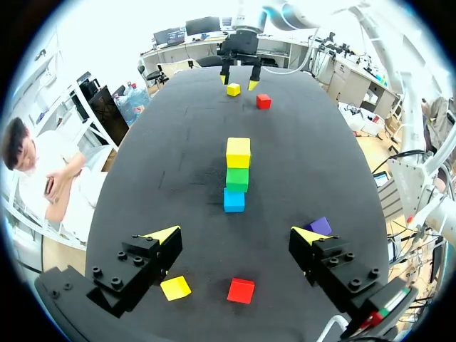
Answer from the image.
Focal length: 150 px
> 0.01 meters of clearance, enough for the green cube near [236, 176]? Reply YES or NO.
NO
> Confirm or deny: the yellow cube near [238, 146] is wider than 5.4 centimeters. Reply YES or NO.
NO
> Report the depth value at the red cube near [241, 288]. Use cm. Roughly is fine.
15 centimeters
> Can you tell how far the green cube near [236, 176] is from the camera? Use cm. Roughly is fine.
21 centimeters
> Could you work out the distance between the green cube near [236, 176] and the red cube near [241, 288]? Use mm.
155 millimeters
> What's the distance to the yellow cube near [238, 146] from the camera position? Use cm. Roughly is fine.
20 centimeters
